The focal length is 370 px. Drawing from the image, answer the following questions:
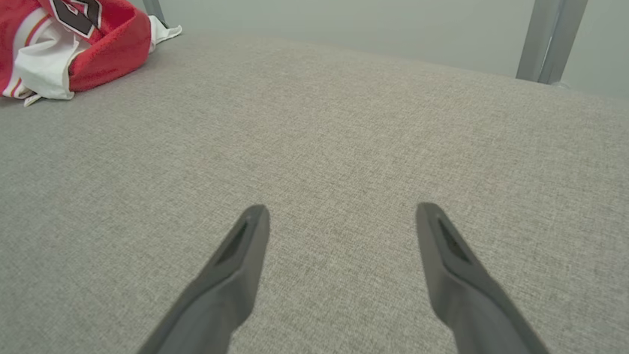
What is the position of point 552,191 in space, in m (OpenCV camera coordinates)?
(0.137, 0.008, 0.207)

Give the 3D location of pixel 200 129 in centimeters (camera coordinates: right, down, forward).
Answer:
(-9.2, -3.8, 30.1)

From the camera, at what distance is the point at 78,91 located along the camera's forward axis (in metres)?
0.385

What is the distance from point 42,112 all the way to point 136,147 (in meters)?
0.153

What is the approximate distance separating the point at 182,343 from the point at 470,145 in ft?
0.770

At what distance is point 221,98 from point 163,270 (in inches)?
7.40

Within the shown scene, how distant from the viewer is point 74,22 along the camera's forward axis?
0.377 m

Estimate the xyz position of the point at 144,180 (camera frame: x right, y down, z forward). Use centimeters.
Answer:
(-11.6, 0.2, 25.6)

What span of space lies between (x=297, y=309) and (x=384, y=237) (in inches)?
2.35

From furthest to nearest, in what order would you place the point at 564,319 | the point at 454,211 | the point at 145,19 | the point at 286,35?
1. the point at 286,35
2. the point at 145,19
3. the point at 454,211
4. the point at 564,319

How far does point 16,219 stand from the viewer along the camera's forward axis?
24.5 cm

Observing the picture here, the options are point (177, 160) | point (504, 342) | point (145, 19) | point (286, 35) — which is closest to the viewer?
point (504, 342)

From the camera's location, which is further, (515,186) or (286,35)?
(286,35)

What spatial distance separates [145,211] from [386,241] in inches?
5.83

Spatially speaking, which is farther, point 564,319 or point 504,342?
point 564,319

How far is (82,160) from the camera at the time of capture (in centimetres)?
28.8

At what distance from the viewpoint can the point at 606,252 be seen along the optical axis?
0.556 ft

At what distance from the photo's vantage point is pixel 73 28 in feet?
1.231

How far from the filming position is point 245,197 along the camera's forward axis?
22.9 cm

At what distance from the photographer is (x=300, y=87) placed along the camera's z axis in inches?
13.50

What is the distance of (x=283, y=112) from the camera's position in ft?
1.015

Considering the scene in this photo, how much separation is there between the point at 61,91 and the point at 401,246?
36.7cm

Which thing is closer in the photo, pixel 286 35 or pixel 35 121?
pixel 35 121
